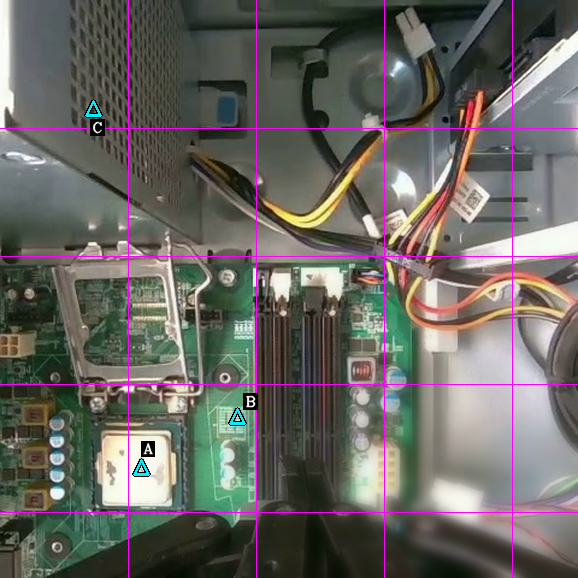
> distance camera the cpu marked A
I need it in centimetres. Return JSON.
{"result_cm": 20.0}
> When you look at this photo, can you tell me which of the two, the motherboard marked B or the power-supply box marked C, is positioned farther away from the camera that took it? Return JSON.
{"result": "motherboard"}
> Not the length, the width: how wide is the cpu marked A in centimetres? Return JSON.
{"result_cm": 3.4}
